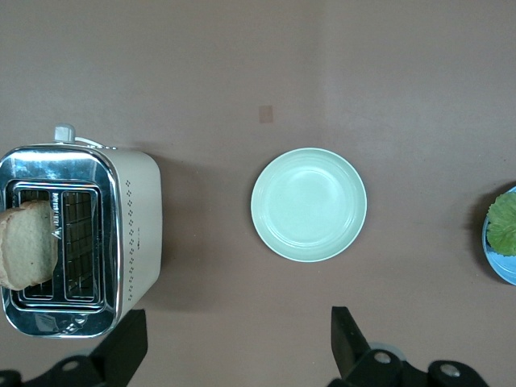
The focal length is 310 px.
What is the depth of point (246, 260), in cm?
57.3
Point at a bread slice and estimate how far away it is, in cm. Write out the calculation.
Pixel: (27, 251)
Edges: (28, 201), (28, 285)
Apparent span = 285 - 201 = 84 px
True span ≈ 10.2 cm
Depth = focal length × true span / apparent span = 310 × 10.2 / 84 = 37.6 cm
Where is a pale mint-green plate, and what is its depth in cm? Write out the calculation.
Pixel: (309, 199)
Edges: (251, 205), (366, 205)
Apparent span = 366 - 251 = 115 px
True span ≈ 19.9 cm
Depth = focal length × true span / apparent span = 310 × 19.9 / 115 = 53.6 cm
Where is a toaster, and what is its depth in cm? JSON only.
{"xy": [101, 189], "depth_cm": 37.6}
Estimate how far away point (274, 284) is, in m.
0.578
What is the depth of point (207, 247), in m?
0.571
